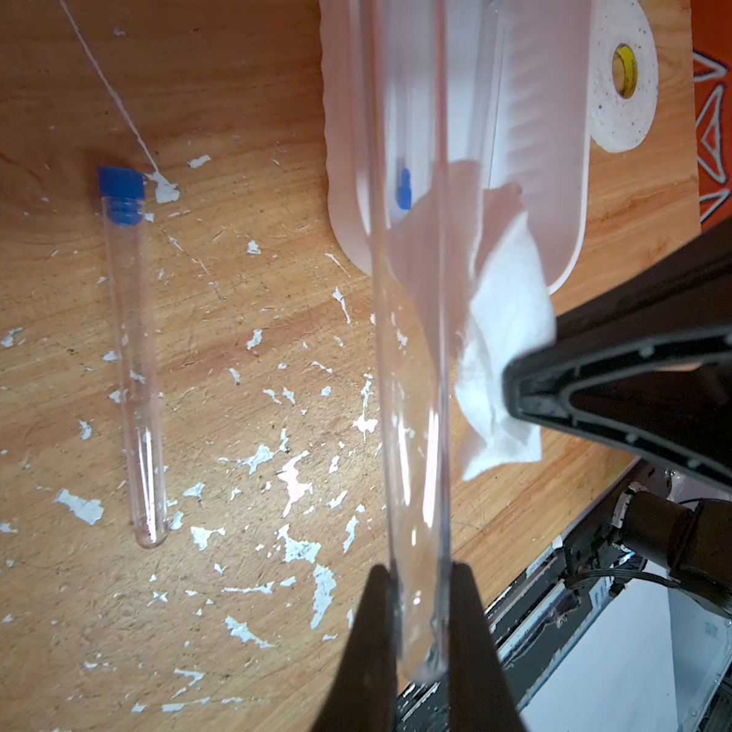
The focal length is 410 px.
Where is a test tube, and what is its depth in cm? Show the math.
Position in the image: (122, 184)
Edges: (120, 168), (151, 547)
Size in pixels = √((151 - 120)² + (547 - 168)²) = 380 px
Real size ≈ 16.2 cm
Distance from the camera = focal length · real size / size in pixels = 410 · 16.2 / 380 = 17.5 cm
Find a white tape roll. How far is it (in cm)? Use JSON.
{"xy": [618, 113], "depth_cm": 36.9}
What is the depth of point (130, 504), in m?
0.20
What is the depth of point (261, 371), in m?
0.22
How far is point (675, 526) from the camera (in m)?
0.41
